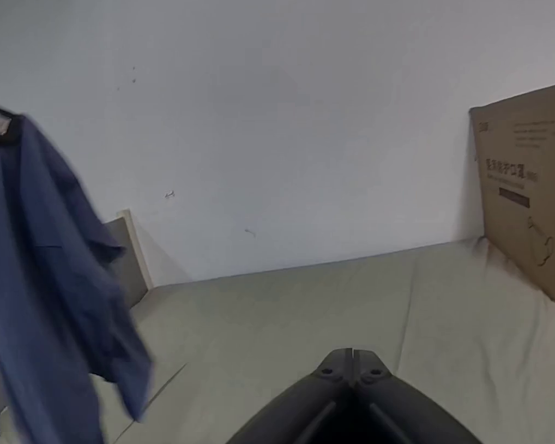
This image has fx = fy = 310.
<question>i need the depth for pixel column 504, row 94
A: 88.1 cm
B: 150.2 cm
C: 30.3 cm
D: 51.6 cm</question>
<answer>A</answer>
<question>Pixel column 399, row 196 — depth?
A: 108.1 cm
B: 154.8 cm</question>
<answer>A</answer>
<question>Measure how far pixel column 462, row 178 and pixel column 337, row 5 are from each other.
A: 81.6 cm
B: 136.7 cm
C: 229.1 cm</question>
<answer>A</answer>
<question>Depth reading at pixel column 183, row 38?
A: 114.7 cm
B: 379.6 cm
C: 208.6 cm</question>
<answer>A</answer>
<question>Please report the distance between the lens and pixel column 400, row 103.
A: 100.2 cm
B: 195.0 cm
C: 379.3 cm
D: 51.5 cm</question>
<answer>A</answer>
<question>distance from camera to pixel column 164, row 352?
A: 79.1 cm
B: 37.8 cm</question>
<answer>A</answer>
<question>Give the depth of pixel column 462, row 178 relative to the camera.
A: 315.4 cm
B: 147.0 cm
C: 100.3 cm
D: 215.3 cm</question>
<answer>C</answer>
